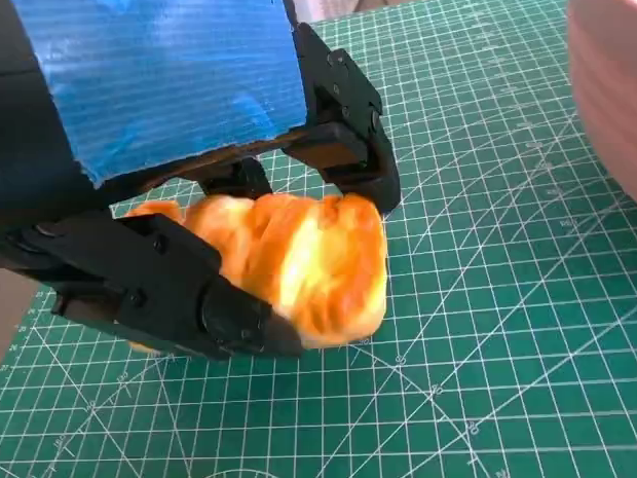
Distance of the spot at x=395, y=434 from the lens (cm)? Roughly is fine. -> 14 cm
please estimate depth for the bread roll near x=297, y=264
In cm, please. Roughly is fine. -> 12 cm
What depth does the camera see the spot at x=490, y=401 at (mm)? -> 135 mm
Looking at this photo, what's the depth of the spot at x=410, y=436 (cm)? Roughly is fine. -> 13 cm
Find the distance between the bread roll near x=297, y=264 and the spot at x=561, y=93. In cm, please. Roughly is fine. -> 19 cm
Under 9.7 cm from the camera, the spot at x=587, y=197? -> No
